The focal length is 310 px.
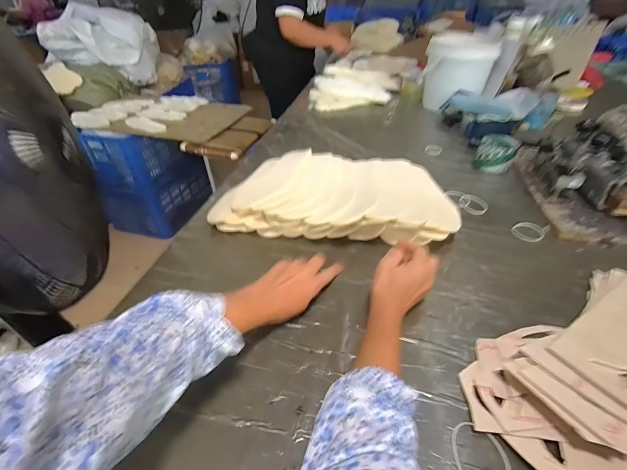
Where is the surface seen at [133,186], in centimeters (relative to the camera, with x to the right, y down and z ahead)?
(-88.6, -24.0, 151.7)

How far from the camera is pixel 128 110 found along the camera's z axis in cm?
151.2

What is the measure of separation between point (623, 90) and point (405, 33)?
45.42 inches

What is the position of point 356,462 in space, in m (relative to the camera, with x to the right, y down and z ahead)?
(0.031, 0.165, 0.224)

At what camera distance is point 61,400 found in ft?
0.603

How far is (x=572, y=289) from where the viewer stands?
1.459 ft

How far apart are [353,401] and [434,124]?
0.925 meters

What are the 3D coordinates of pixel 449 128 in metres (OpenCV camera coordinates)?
(0.412, -0.322, 0.933)

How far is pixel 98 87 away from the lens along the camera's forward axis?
1.532 meters

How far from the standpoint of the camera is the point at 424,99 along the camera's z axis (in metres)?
1.046

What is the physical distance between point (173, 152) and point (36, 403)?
158.0cm

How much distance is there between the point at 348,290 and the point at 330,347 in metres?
0.096

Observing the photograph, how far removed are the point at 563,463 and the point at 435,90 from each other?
1.008 m

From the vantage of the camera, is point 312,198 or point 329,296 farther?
point 312,198

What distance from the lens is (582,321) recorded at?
0.372 m

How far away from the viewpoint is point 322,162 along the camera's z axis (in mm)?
652

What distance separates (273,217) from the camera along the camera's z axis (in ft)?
1.671

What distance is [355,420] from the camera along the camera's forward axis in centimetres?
24.9

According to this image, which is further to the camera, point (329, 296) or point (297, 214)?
point (297, 214)

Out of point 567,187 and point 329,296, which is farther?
point 567,187

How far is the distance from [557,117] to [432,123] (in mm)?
372

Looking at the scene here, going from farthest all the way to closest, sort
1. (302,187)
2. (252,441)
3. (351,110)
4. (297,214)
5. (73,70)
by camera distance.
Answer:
1. (73,70)
2. (351,110)
3. (302,187)
4. (297,214)
5. (252,441)

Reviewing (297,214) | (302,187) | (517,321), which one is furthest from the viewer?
(302,187)
